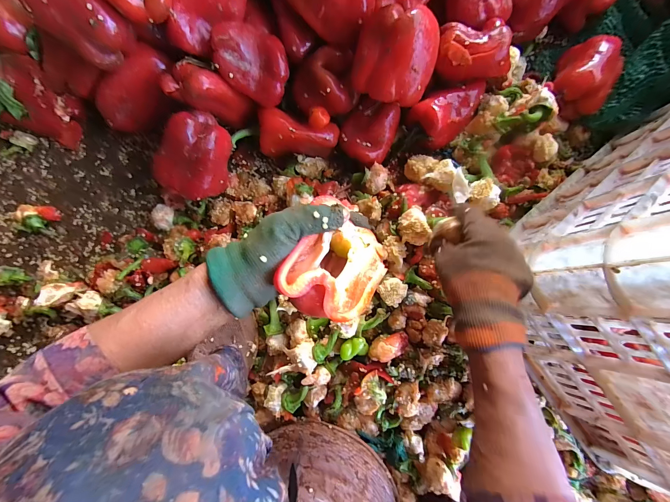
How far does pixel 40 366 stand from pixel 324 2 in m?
0.413

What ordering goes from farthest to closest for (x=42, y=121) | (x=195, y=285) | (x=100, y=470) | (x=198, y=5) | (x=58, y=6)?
(x=42, y=121), (x=198, y=5), (x=58, y=6), (x=195, y=285), (x=100, y=470)

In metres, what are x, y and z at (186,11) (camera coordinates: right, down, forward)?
(-0.160, -0.257, 0.322)

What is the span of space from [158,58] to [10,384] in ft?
1.221

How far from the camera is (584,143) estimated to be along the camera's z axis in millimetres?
462

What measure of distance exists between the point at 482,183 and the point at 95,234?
549 mm

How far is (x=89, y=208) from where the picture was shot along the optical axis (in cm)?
44.1

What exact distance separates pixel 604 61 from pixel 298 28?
38.9 centimetres

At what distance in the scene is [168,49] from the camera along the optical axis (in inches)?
14.55

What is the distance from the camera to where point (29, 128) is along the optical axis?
1.314ft

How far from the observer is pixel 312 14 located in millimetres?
334

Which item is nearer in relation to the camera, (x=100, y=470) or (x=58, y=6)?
(x=100, y=470)

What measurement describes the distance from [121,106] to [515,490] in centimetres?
56.4

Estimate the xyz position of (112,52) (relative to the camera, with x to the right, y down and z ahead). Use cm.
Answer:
(-24.0, -21.5, 32.4)

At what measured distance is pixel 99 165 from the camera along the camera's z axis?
436 mm

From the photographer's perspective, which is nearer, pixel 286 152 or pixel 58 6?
pixel 58 6

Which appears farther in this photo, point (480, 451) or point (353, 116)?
point (353, 116)

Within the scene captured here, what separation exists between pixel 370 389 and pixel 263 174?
350mm

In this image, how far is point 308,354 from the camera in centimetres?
39.0

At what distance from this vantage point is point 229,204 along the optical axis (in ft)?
1.500

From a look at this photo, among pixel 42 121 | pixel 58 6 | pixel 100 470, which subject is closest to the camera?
pixel 100 470

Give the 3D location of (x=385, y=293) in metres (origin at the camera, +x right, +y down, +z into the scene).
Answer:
(0.066, 0.055, 0.390)

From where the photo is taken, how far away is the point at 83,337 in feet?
0.720
